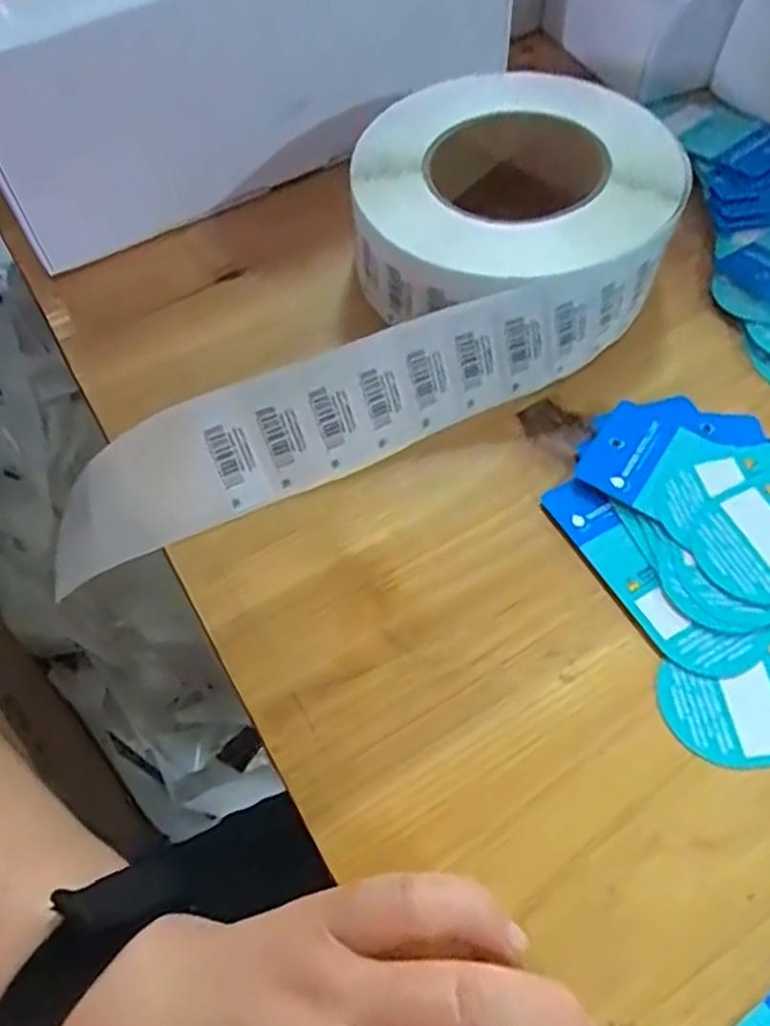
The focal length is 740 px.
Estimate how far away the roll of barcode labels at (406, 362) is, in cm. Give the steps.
Opposite edges: (92, 459), (692, 189)
True span ≈ 29.0 cm
Apparent span = sqrt((692 - 92)^2 + (459 - 189)^2) = 658 px
Depth = focal length * true span / apparent span = 740 * 29.0 / 658 = 32.6 cm
